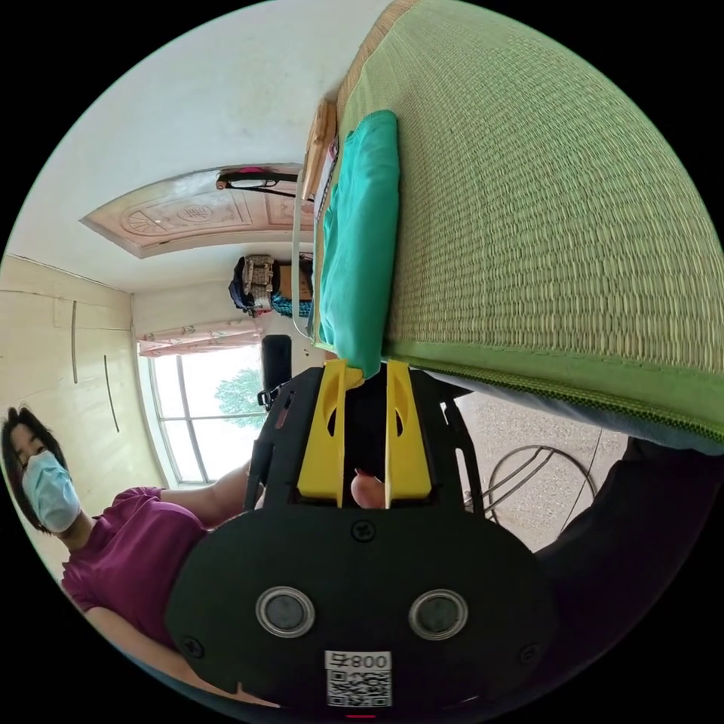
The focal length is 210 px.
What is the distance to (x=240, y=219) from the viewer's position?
5.006 ft

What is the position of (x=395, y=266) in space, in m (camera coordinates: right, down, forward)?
(0.037, -0.132, 0.260)

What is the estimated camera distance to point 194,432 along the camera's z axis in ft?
10.427

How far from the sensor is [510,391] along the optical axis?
0.128m

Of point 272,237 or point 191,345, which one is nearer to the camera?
point 272,237

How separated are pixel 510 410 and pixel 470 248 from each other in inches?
32.37

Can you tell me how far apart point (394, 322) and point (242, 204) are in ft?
6.563

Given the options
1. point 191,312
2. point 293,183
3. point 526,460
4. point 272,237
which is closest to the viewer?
point 526,460

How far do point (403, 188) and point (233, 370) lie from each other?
3.753 metres

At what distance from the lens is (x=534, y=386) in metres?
0.104

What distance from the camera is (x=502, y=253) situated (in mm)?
116

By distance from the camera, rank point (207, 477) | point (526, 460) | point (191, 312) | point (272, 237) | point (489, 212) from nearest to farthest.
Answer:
1. point (489, 212)
2. point (526, 460)
3. point (272, 237)
4. point (191, 312)
5. point (207, 477)

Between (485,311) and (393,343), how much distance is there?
14.1 centimetres

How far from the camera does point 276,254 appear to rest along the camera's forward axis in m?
2.272

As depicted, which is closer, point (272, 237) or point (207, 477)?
point (272, 237)

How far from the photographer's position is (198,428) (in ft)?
10.478

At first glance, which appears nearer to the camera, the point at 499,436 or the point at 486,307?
the point at 486,307

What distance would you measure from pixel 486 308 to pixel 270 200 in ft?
6.537

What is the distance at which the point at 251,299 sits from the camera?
7.207 ft

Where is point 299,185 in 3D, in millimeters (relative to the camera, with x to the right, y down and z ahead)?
(-378, -1017, 896)

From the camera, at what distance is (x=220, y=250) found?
1872mm

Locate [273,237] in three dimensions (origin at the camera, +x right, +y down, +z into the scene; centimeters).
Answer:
(-101.8, -141.2, 192.4)

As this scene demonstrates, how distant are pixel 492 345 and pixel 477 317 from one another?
0.081ft
